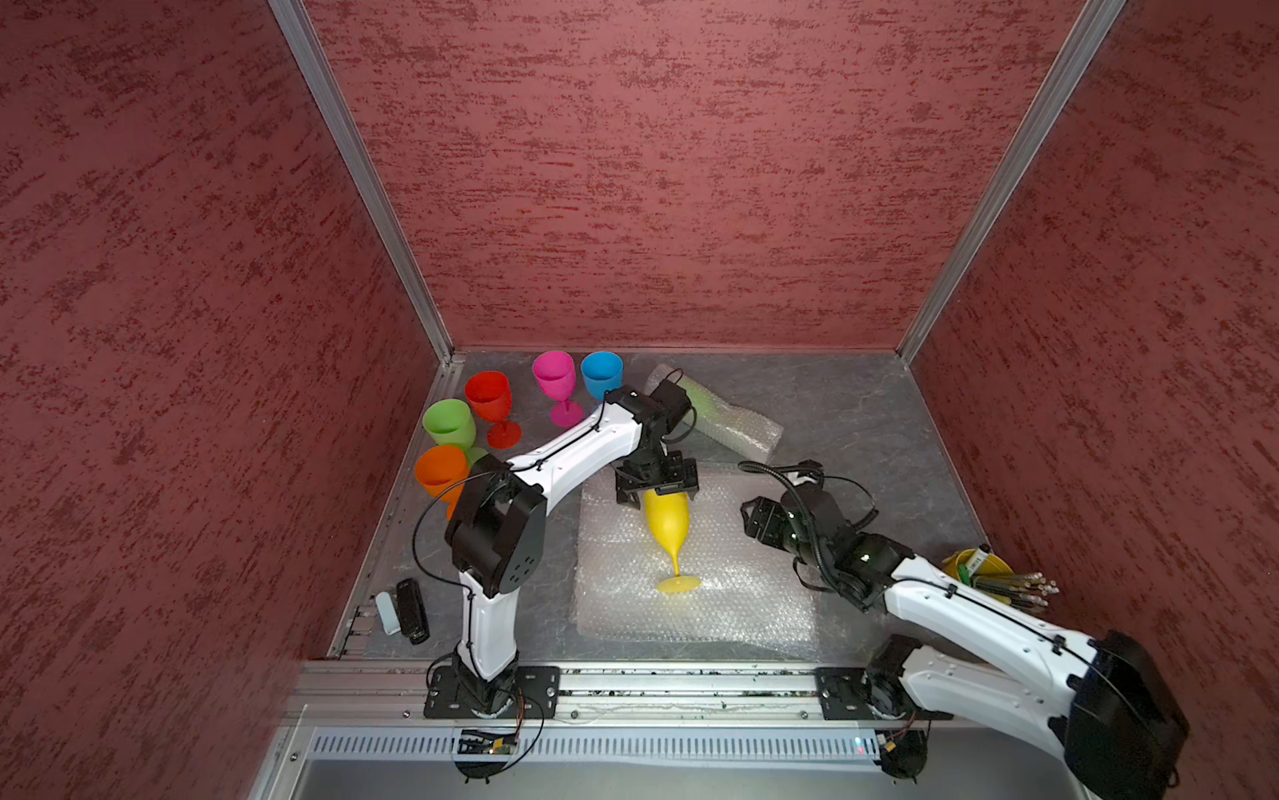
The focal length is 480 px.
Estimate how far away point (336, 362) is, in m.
0.846
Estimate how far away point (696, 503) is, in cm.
93.8
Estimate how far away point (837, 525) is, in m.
0.631
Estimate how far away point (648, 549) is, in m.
0.873
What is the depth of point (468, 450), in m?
0.972
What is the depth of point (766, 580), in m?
0.838
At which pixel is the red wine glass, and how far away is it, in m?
(489, 396), 0.915 m
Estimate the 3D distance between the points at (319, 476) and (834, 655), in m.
0.904
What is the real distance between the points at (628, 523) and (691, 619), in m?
0.202
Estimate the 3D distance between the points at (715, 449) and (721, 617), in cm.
35.4
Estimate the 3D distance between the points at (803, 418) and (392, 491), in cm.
91.9
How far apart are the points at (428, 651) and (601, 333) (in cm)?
75.7
